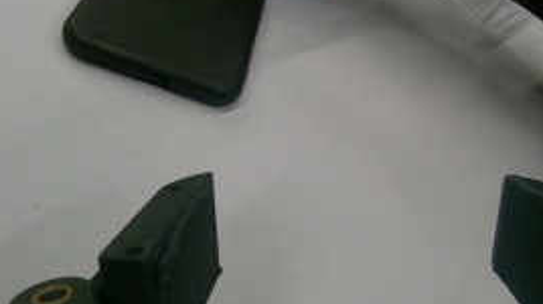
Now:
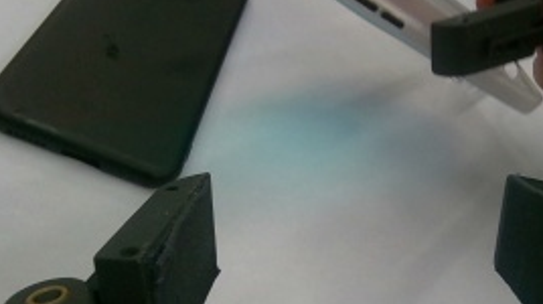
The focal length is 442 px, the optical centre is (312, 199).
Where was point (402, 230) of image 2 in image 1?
[452, 146]
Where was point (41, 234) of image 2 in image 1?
[126, 143]
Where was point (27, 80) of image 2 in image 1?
[97, 13]
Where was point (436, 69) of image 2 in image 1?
moved
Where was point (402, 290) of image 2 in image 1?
[461, 198]
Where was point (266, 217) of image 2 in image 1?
[324, 133]
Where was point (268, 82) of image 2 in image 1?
[307, 20]
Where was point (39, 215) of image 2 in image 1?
[122, 128]
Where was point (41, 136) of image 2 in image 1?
[116, 60]
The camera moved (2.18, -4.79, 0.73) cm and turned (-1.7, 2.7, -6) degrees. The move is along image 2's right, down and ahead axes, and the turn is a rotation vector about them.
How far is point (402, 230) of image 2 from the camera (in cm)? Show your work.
Same point in image 1: (452, 146)
Lens distortion: small
Without the rotation = (452, 146) rotated by (1.7, -2.7, 6) degrees = (435, 147)
Shift in y = 147 - 230 = -83 px
Pixels from centre = 147 - 199 = -52 px
Depth = (focal length * move down - pixels from centre * move ahead) / shift = (442 * (-4.79) - (-52) * 0.73) / (-83) = (-2117.18 - (-37.96)) / (-83) = -2079.22 / (-83) = 25.1 cm
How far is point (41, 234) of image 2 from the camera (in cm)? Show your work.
Same point in image 1: (126, 143)
Lens distortion: small
Without the rotation = (126, 143) rotated by (1.7, -2.7, 6) degrees = (108, 108)
Shift in y = 108 - 234 = -126 px
Pixels from centre = 108 - 199 = -91 px
Depth = (focal length * move down - pixels from centre * move ahead) / shift = (442 * (-4.79) - (-91) * 0.73) / (-126) = (-2117.18 - (-66.43)) / (-126) = -2050.75 / (-126) = 16.3 cm
